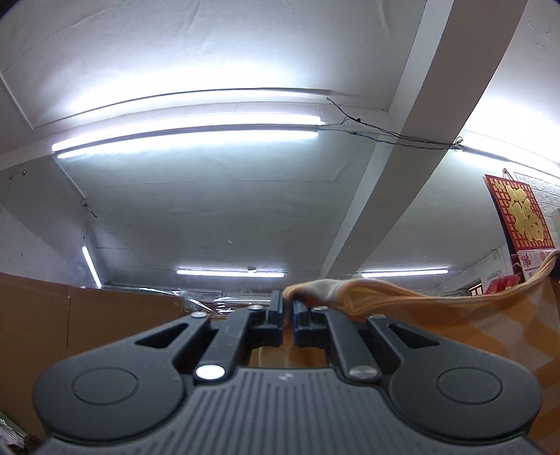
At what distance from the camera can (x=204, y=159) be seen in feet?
3.956

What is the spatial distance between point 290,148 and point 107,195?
1.207m

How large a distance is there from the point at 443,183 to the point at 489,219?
832mm

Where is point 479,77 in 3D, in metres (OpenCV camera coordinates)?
(0.635, -0.507, 0.568)

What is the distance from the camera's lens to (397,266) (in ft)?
8.354

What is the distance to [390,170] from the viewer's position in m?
1.042

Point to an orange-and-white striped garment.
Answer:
(455, 315)

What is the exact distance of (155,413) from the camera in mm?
41

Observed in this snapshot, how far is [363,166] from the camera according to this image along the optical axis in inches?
48.74

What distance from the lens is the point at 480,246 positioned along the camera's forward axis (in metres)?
2.150

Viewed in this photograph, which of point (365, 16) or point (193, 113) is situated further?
point (193, 113)

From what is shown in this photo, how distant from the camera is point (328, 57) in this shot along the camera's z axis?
760 millimetres

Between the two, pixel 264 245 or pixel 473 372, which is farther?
pixel 264 245

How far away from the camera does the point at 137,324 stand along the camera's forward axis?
1.781 ft

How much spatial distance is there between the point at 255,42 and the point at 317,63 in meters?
0.233

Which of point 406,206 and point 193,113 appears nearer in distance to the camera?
point 193,113

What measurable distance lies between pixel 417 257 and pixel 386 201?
4.503 ft

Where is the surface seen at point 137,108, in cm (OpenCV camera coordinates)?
(-64.8, -53.3, 90.6)
